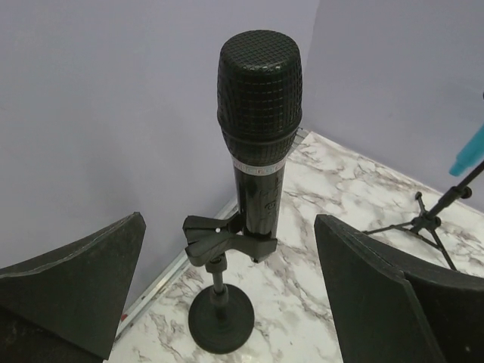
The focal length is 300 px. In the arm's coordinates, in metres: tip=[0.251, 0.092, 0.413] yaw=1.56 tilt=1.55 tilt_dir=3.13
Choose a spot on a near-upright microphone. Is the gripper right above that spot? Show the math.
Near-upright microphone: at (259, 85)
Going straight down, the gripper lands at: (227, 356)
Offset right in the image ≈ 0.011 m
Offset up in the image ≈ 0.027 m
Image right, in the arm's axes = (cos(yaw), sin(yaw)) = (cos(1.56), sin(1.56)) = (0.011, 1.000)
Image up, in the arm's axes = (-sin(yaw), cos(yaw)) = (-1.000, 0.011)
Move = offset right × image right + offset up × image up = 0.011 × (0.011, 1.000) + 0.027 × (-1.000, 0.011) = (-0.027, 0.011) m
Goal = tip + move = (0.251, 0.092) + (-0.027, 0.011) = (0.224, 0.103) m
Distance to move = √((-0.027)² + 0.011²) = 0.029 m
Lined up (within 0.02 m)? 0.029 ≥ 0.02, so no
